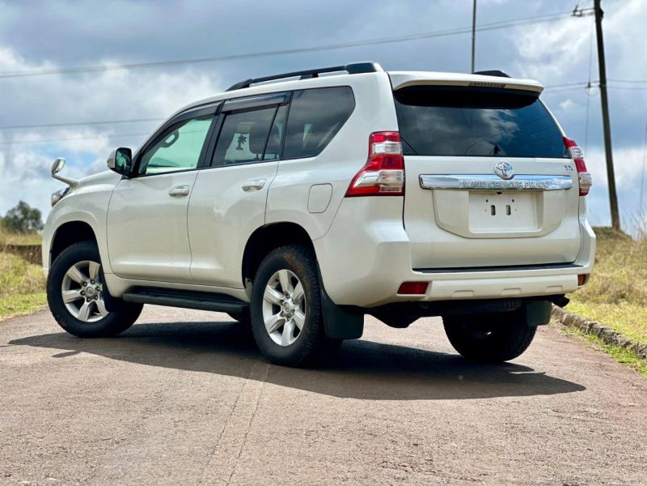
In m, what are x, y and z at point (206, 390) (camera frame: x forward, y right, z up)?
(6.78, -0.79, -0.99)

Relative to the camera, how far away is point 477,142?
24.0 feet

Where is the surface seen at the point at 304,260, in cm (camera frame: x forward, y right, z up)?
(739, -14, -13)

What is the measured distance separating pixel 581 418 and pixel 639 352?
10.7 ft

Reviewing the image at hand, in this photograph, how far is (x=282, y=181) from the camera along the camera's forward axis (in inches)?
298

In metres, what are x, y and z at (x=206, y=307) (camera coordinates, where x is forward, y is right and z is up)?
(8.43, -0.98, -0.54)

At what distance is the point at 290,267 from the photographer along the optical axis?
24.7 feet

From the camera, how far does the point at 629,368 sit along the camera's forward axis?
8656 mm

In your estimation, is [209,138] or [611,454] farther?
[209,138]

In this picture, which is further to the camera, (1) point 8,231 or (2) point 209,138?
(1) point 8,231

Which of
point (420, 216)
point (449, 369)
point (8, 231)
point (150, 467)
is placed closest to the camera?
point (150, 467)

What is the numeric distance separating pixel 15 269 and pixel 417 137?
1328cm

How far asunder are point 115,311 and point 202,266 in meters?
1.62

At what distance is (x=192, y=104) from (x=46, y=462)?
4783mm

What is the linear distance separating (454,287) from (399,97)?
142 cm

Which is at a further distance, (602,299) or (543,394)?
(602,299)

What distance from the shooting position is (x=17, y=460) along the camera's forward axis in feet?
16.2

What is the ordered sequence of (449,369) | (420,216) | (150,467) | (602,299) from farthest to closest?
(602,299), (449,369), (420,216), (150,467)

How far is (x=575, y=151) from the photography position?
7844 mm

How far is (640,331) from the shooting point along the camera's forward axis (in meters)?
10.6

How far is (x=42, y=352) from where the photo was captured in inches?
347

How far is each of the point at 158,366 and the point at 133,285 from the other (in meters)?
1.57

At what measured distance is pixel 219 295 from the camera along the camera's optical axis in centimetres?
850
